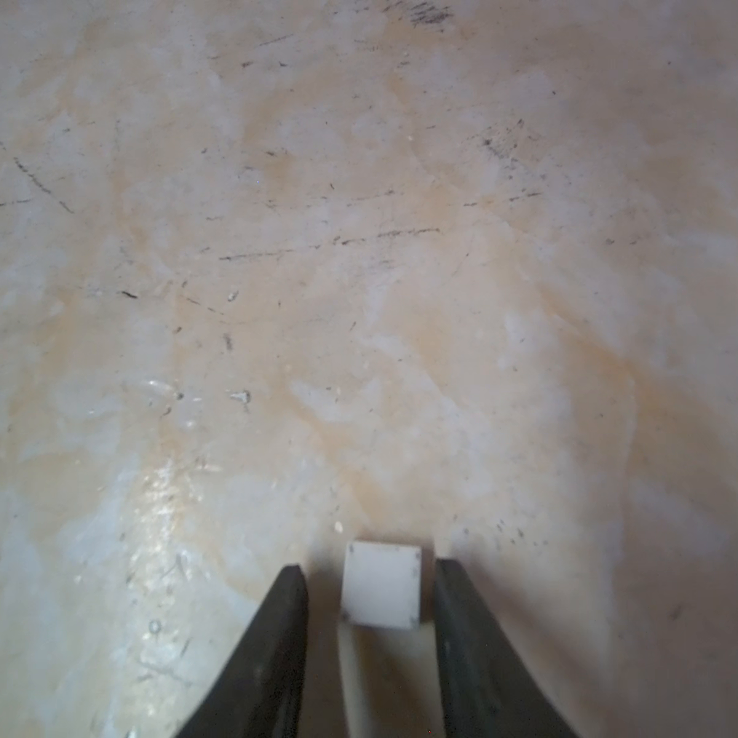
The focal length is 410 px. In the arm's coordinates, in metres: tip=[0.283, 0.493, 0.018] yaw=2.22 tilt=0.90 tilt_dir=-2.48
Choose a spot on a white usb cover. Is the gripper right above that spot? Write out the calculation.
White usb cover: at (381, 585)
Spot straight below the gripper: (368, 598)
Error right in the image: about 0.003 m
Error up in the image: about 0.003 m
Image right, in the arm's axes = (cos(yaw), sin(yaw)) = (cos(2.22), sin(2.22)) = (-0.605, 0.797)
Image up, in the arm's axes = (-sin(yaw), cos(yaw)) = (-0.797, -0.605)
Move = error right * image right + error up * image up = 0.003 * (-0.605, 0.797) + 0.003 * (-0.797, -0.605) = (-0.004, 0.001) m
Target = tip + move = (0.283, 0.493) + (-0.004, 0.001) = (0.279, 0.494) m
Distance to move = sqrt((-0.004)^2 + 0.001^2) = 0.004 m
Lined up (within 0.02 m)? 0.004 < 0.02, so yes
